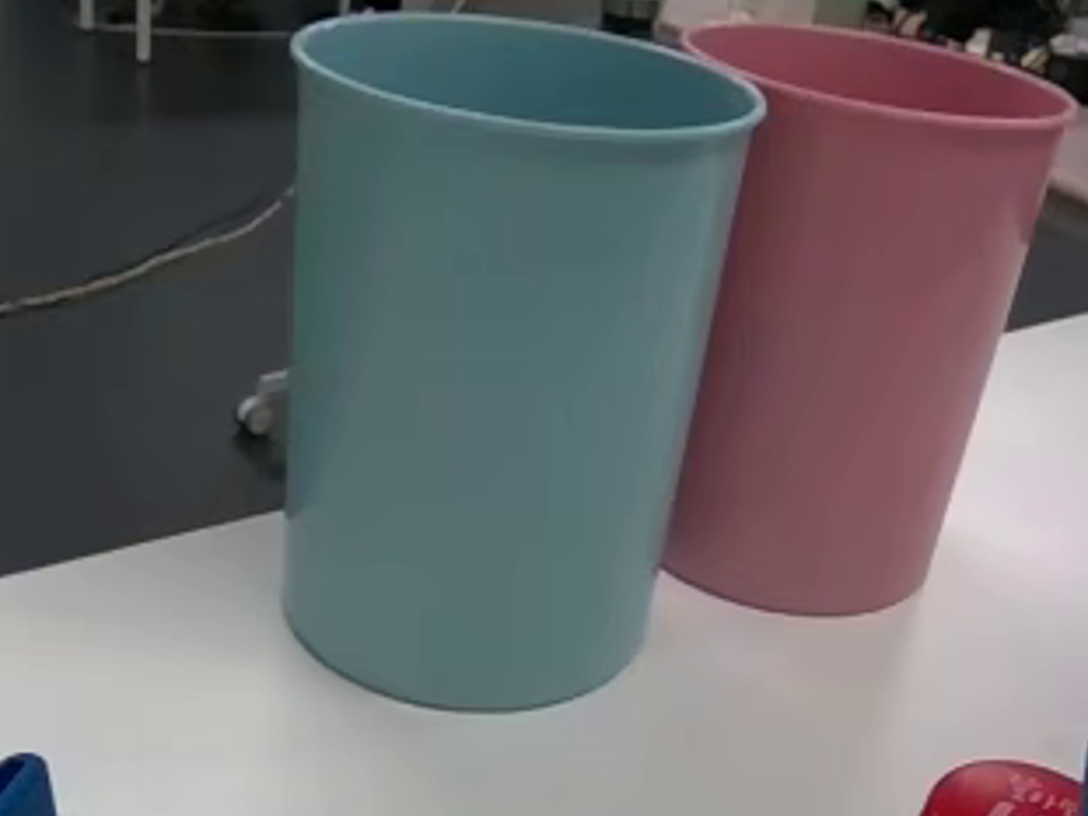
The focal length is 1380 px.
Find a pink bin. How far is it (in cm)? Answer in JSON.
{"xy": [876, 253], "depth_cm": 51.7}
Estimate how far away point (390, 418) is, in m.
0.458
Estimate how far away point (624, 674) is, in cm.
54.0
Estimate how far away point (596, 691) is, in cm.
52.8
